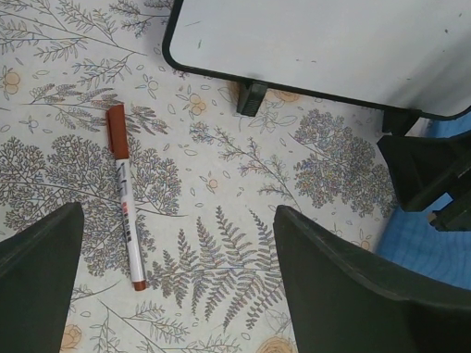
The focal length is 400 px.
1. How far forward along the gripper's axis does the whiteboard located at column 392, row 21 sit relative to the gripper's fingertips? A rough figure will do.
18 cm
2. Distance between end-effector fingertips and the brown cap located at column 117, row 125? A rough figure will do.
17 cm
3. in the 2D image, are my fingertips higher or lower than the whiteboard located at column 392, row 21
Lower
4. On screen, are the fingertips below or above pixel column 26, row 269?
Above
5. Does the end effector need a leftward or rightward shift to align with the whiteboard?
Right
